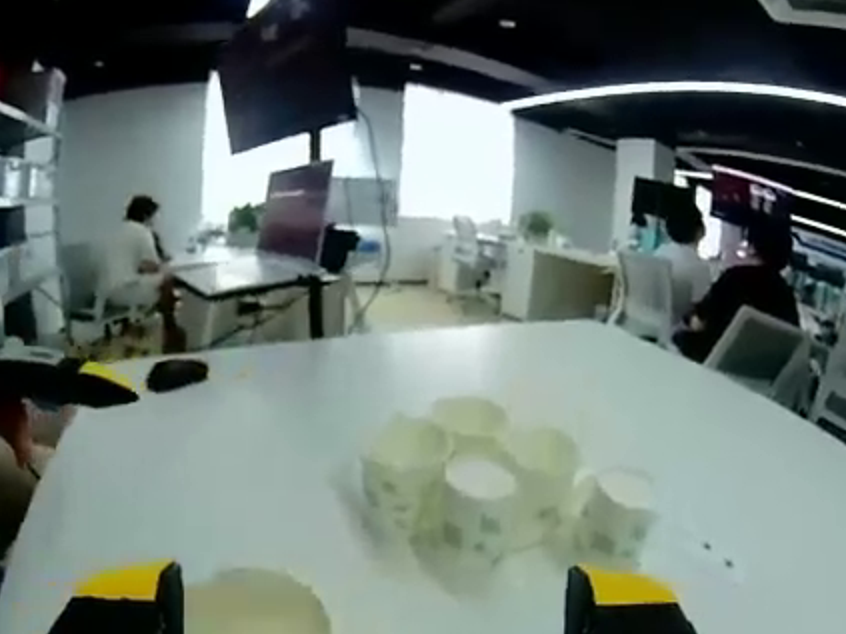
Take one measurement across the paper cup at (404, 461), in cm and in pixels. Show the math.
Real size ~ 9.4 cm
Opposite edges: (394, 528), (412, 418)
Size in the image = sqrt((412 - 394)**2 + (528 - 418)**2) = 111 px
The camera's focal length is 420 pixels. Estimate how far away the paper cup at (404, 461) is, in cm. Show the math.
Distance from the camera = focal length * real size / size in the image = 420 * 9.4 / 111 = 35.6 cm
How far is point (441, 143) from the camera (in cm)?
459.0
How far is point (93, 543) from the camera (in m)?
0.288
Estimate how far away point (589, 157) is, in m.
5.332
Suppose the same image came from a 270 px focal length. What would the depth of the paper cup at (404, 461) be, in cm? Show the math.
Distance from the camera = focal length * real size / size in the image = 270 * 9.4 / 111 = 22.9 cm
